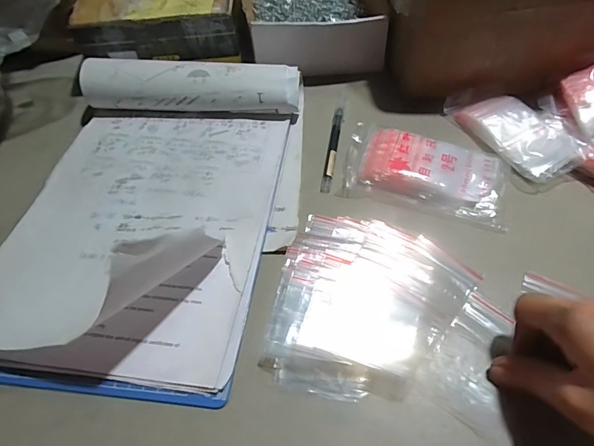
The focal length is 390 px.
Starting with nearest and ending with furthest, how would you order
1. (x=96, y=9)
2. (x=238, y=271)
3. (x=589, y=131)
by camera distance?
(x=238, y=271) < (x=589, y=131) < (x=96, y=9)

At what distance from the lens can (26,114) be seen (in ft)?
1.59

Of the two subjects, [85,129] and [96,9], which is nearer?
[85,129]

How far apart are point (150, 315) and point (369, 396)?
0.17m

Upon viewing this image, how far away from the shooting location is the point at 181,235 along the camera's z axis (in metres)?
0.27

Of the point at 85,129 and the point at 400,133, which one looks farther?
the point at 85,129

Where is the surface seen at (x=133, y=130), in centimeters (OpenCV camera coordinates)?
(-17.0, -9.8, 43.1)

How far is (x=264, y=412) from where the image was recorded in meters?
0.26

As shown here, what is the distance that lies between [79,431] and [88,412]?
0.039 ft

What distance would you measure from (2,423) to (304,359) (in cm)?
20.2

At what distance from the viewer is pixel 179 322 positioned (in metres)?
0.30

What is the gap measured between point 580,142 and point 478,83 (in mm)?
121

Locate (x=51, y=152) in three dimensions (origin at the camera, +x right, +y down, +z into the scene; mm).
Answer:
(-258, -75, 439)

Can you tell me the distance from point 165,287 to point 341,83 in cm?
30.7

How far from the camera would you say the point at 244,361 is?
282 mm

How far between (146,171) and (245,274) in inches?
6.33

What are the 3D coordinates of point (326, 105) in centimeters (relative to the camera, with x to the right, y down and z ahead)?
(3.5, -13.2, 43.9)

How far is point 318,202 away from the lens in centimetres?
36.3

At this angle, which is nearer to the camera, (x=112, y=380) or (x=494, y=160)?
(x=112, y=380)

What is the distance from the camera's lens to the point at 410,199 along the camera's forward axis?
352 mm

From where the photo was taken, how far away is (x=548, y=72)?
408mm

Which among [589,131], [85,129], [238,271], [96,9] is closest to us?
[238,271]

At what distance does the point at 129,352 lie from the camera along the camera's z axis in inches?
11.52
